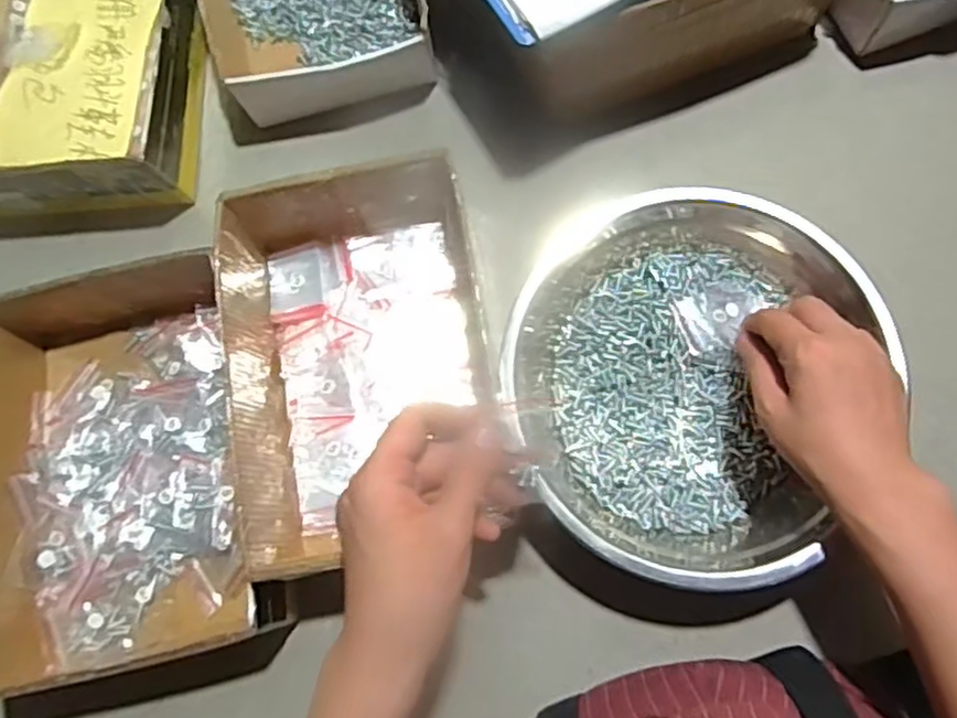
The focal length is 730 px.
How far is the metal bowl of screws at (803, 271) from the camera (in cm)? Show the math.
Edges: (500, 391), (909, 391)
Actual size ≈ 28.0 cm
Size in pixels = 909 - 500 = 409 px
Distance = focal length * actual size / size in pixels = 730 * 28.0 / 409 = 50.0 cm
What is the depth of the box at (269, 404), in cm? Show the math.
Edges: (285, 182), (336, 567)
Actual size ≈ 26.7 cm
Size in pixels = sqrt((336 - 285)^2 + (567 - 182)^2) = 388 px
Distance = focal length * actual size / size in pixels = 730 * 26.7 / 388 = 50.2 cm
